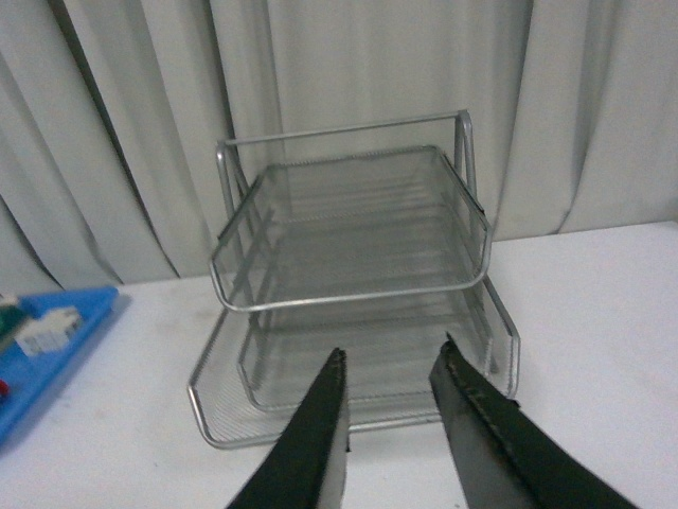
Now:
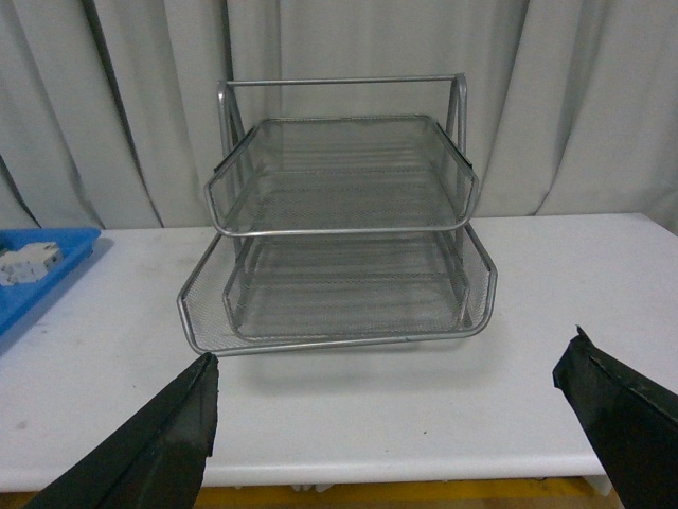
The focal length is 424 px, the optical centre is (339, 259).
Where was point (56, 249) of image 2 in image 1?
[76, 315]
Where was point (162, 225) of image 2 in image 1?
[178, 275]
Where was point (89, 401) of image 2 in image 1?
[112, 484]
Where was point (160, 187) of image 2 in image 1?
[172, 240]
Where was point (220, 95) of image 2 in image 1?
[219, 156]
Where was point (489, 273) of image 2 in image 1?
[511, 337]
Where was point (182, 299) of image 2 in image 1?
[192, 387]
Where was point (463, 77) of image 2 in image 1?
[467, 114]
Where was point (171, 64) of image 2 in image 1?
[170, 123]
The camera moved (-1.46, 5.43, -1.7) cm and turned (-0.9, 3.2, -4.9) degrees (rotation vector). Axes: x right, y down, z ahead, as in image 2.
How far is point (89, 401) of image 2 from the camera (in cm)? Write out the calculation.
Match in image 1: (112, 484)
Lens distortion: small
Corrected for the turn = (112, 484) rotated by (0.9, -3.2, 4.9) degrees = (64, 461)
Shift in y = 461 − 401 = 60 px
Pixels from centre = 461 − 259 = 202 px
Depth = (focal length × move down − pixels from centre × move ahead) / shift = (424 × 5.43 − 202 × (-1.7)) / 60 = (2302.32 − (-343.4)) / 60 = 2645.72 / 60 = 44.1 cm
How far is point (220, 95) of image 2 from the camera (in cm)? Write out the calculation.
Match in image 1: (219, 156)
Lens distortion: small
Corrected for the turn = (219, 156) rotated by (0.9, -3.2, 4.9) degrees = (202, 136)
Shift in y = 136 − 95 = 41 px
Pixels from centre = 136 − 259 = -123 px
Depth = (focal length × move down − pixels from centre × move ahead) / shift = (424 × 5.43 − (-123) × (-1.7)) / 41 = (2302.32 − 209.1) / 41 = 2093.22 / 41 = 51.1 cm
